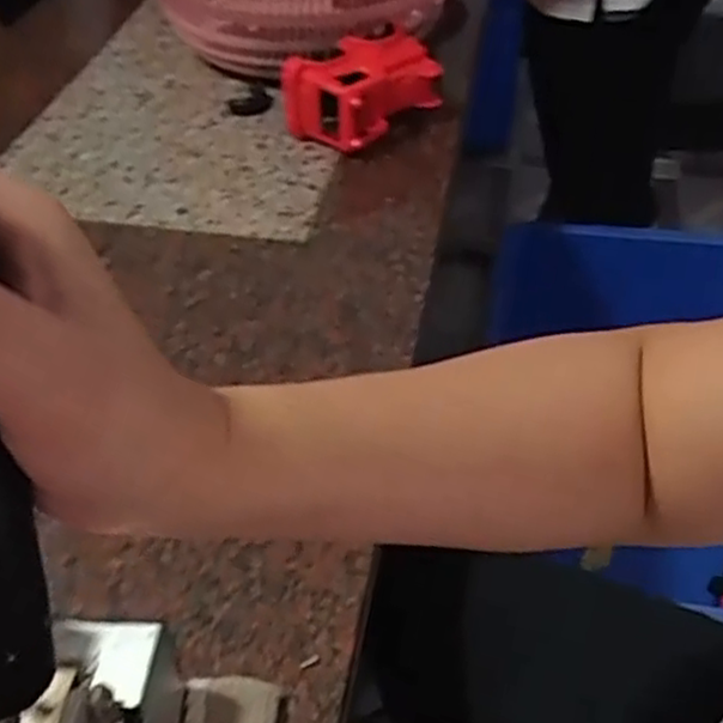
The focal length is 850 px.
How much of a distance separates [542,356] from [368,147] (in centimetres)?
54.6

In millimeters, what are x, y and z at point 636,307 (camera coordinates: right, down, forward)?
(416, -83, 1274)

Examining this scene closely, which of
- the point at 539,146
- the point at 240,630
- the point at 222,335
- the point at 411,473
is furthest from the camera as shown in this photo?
the point at 539,146

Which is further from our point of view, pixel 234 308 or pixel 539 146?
pixel 539 146

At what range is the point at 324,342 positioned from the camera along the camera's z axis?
0.651m

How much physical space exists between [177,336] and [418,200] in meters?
0.267

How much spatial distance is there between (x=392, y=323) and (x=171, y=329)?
0.169 m

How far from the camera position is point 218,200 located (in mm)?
785

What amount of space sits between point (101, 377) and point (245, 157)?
0.681 m

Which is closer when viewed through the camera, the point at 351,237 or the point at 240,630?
the point at 240,630

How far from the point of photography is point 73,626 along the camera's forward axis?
388 mm

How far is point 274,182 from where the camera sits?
31.43 inches

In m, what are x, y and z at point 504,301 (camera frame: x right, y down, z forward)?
(0.225, -0.095, 1.324)

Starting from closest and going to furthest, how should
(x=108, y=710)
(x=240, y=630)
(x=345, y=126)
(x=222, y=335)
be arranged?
(x=108, y=710), (x=240, y=630), (x=222, y=335), (x=345, y=126)

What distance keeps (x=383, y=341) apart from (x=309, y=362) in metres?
0.059

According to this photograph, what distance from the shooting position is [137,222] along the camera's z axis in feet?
2.504

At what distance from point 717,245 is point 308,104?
2.100ft

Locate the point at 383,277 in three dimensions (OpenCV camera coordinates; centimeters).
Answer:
(1.8, -7.0, 70.2)

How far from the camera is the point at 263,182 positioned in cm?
80.2

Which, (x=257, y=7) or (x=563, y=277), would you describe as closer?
(x=257, y=7)

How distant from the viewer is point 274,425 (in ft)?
0.812

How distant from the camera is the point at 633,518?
0.335m

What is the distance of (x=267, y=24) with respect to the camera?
2.832 feet
